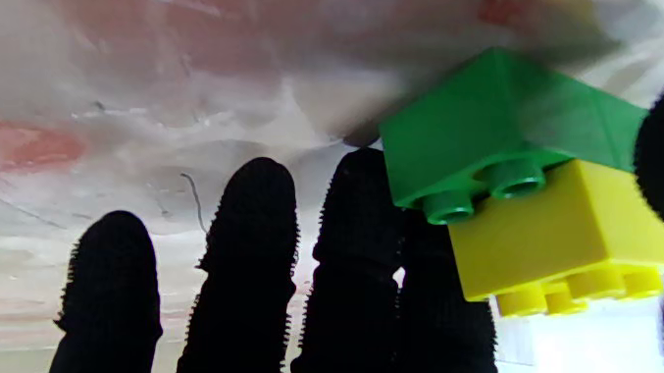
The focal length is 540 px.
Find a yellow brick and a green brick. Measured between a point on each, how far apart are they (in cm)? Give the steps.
Yellow brick: at (562, 247), depth ≈ 9.5 cm
Green brick: at (510, 120), depth ≈ 9.0 cm
Gap across the image ≈ 2.4 cm
Depth gap = 9.5 - 9.0 = 0.5 cm
Total distance = √(gap across the image² + depth gap²) = √(2.4² + 0.5²) = 2.5 cm
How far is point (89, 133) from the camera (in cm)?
11.1
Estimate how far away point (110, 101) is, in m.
0.101
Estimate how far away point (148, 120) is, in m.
0.108
